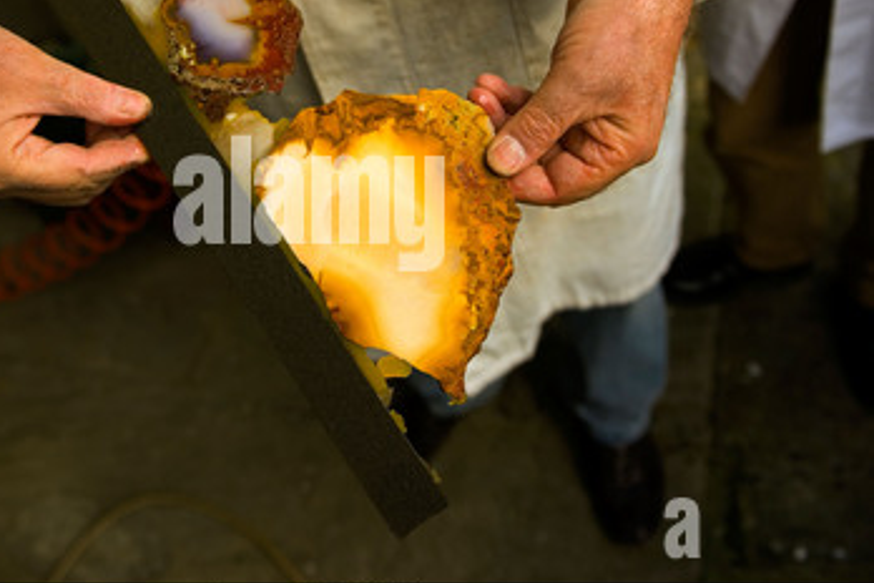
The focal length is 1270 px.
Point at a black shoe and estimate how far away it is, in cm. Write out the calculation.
Pixel: (719, 272)
Edge pixels: (664, 277), (809, 267)
Size in the image = sqrt((809 - 664)^2 + (277 - 267)^2) = 145 px
Real size ≈ 21.4 cm
Depth = focal length * real size / size in the image = 1270 * 21.4 / 145 = 187.4 cm
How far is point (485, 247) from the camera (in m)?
0.939
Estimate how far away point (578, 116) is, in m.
0.966
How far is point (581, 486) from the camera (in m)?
1.725
